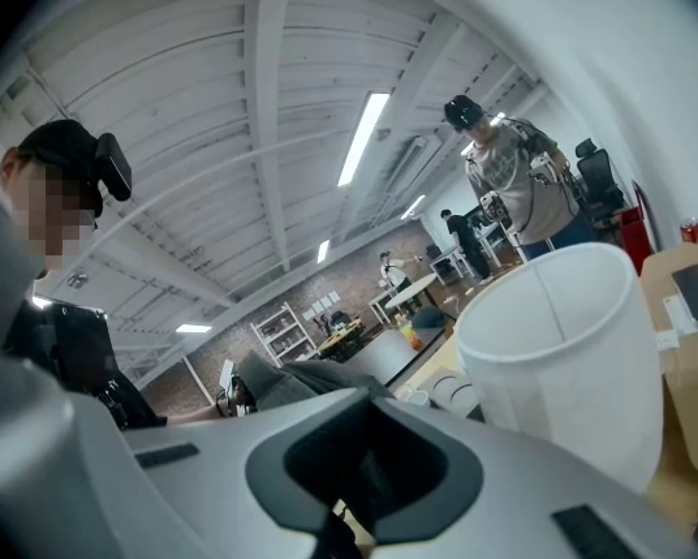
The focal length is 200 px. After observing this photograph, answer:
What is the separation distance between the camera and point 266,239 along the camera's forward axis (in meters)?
3.380

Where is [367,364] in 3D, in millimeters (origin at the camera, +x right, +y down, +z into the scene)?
(117, 556, 1210)

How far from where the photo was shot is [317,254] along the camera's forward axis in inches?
176.48

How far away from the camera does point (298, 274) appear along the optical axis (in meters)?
4.382

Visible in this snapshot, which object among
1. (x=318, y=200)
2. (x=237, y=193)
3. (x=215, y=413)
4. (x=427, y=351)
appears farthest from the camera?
(x=318, y=200)

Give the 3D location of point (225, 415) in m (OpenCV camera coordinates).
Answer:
(-0.274, 0.285, 0.337)

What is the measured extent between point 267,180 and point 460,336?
95.61 inches

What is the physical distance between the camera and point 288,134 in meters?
1.809

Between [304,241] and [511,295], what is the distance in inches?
166.82

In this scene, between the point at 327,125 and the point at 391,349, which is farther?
the point at 327,125

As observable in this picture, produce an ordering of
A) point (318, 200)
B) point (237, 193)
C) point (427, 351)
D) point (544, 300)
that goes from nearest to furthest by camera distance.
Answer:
point (544, 300) < point (427, 351) < point (237, 193) < point (318, 200)

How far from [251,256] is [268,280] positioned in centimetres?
84.8

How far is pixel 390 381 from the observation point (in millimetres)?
845

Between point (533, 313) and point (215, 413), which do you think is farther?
point (215, 413)

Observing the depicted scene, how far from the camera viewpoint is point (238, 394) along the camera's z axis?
350 millimetres

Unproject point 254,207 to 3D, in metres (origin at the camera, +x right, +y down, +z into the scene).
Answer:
(-1.328, -1.003, 2.577)

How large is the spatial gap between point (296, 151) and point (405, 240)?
3.450 meters

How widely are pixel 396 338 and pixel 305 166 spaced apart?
2.347m

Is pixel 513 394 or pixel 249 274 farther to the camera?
pixel 249 274

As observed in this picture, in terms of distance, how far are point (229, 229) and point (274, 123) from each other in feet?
5.770

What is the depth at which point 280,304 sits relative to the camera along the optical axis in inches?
165.52

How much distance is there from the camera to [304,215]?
11.081 ft

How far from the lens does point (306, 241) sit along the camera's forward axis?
163.30 inches
